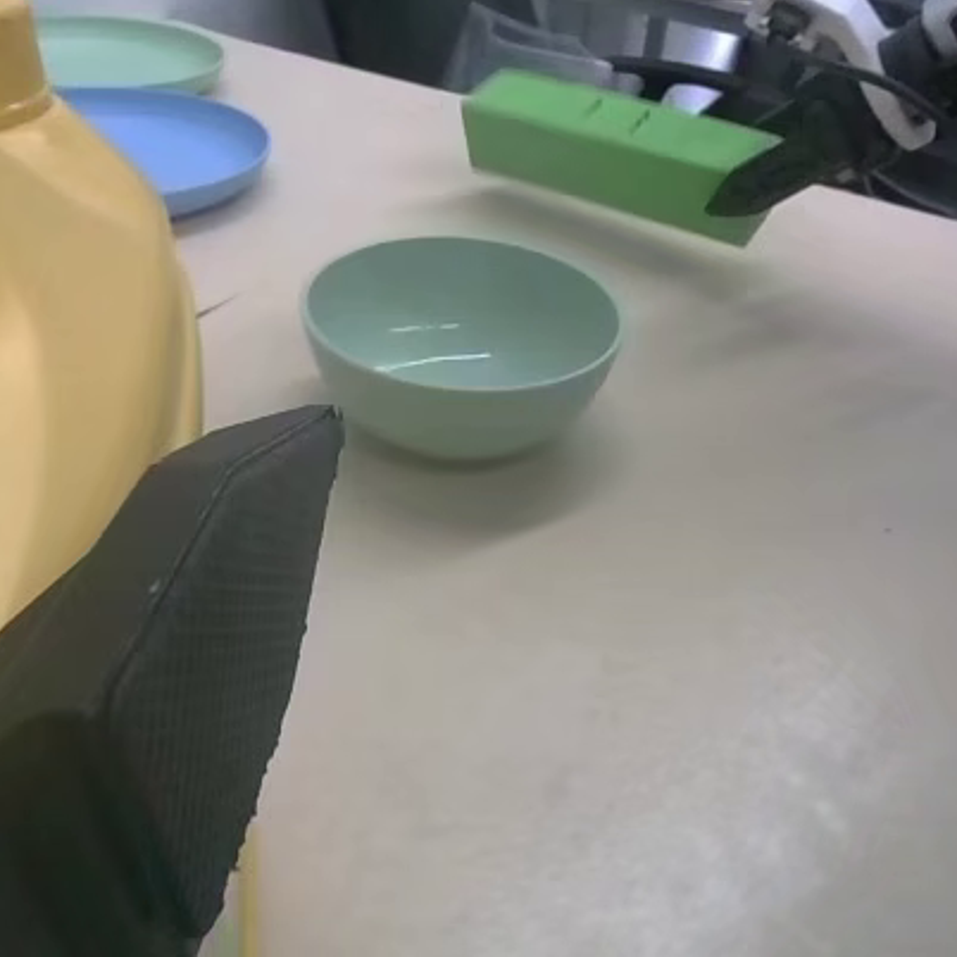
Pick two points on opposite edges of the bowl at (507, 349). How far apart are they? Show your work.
True span ≈ 12.8 cm
Endpoints: (313, 349), (615, 349)
Span in the image = 615 − 313 = 302 px
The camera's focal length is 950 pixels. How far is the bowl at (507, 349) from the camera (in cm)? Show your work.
Distance from the camera = focal length × true span / span in the image = 950 × 12.8 / 302 = 40.3 cm
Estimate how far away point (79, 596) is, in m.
0.064
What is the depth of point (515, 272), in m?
0.443
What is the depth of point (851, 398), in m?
0.473
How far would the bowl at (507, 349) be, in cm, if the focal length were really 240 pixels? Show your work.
Distance from the camera = focal length × true span / span in the image = 240 × 12.8 / 302 = 10.2 cm
